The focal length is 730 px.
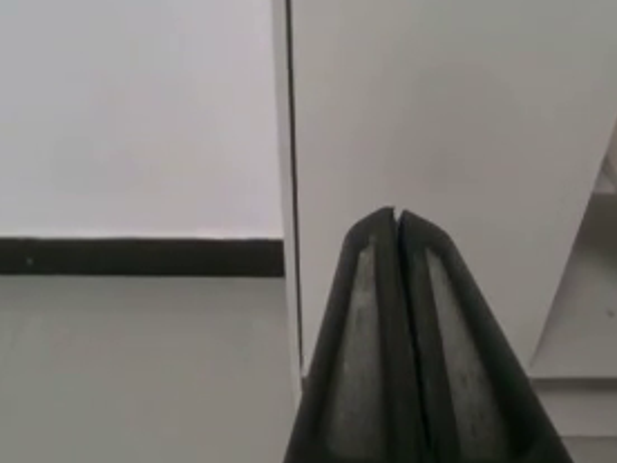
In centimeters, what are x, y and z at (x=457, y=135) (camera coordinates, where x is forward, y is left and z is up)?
(57.5, -11.6, 7.5)

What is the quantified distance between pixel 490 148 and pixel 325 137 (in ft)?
0.437

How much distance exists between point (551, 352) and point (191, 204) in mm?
505

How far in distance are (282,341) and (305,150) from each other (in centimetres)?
48.4

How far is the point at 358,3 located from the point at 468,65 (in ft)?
0.311

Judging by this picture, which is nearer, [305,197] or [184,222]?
[305,197]

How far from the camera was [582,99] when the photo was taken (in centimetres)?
55.4

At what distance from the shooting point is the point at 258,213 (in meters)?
1.021

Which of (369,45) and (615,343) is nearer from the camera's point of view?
(369,45)

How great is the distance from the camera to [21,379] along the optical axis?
98.5 centimetres

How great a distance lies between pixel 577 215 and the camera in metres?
0.638

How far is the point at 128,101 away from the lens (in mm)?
903

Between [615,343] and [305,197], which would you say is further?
[615,343]

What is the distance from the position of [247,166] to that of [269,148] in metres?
0.048

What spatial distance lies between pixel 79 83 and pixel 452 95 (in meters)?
0.514

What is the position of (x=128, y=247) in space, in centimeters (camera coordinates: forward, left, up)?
(105.8, 25.6, -2.3)

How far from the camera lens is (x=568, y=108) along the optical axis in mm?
558

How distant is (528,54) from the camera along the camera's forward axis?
525mm

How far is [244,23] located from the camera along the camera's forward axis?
2.715ft

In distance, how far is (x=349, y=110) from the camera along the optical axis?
55.5cm

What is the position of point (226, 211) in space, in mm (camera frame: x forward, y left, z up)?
(1019, 112, 27)
